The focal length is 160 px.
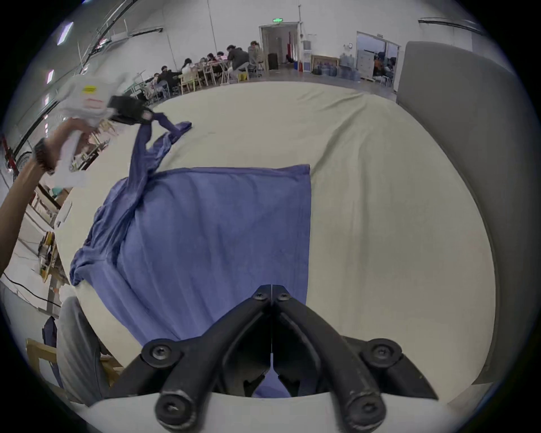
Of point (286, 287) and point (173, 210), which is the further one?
point (173, 210)

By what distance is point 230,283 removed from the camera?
18.5 centimetres

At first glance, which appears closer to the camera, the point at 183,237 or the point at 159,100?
the point at 183,237

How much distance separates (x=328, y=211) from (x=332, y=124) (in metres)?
0.326

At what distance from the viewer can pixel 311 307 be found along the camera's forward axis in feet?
0.539

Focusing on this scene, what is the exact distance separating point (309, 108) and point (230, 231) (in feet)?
1.712

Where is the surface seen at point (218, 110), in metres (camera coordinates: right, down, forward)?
(-0.211, -0.432, 0.542)

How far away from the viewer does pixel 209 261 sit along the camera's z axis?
0.662ft

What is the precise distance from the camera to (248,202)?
251 millimetres

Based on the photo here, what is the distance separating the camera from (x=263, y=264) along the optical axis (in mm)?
198

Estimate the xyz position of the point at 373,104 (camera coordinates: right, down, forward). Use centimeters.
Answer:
(51.3, -56.2, 55.9)

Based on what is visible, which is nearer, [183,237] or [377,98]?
[183,237]

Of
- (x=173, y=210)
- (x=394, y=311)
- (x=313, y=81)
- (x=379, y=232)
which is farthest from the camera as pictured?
(x=313, y=81)

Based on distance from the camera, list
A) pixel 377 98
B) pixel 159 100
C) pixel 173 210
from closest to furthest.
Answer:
pixel 173 210 → pixel 377 98 → pixel 159 100

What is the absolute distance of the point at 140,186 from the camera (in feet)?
0.938

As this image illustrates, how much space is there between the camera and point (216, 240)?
0.218 metres

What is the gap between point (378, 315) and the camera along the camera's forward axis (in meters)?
0.145

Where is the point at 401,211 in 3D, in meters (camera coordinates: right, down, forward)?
(0.234, -0.009, 0.223)

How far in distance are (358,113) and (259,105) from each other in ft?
1.259

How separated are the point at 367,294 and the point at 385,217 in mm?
130

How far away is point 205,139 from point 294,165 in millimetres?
279

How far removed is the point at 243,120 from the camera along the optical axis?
44.6 cm

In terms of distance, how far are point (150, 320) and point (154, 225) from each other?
6.42 inches
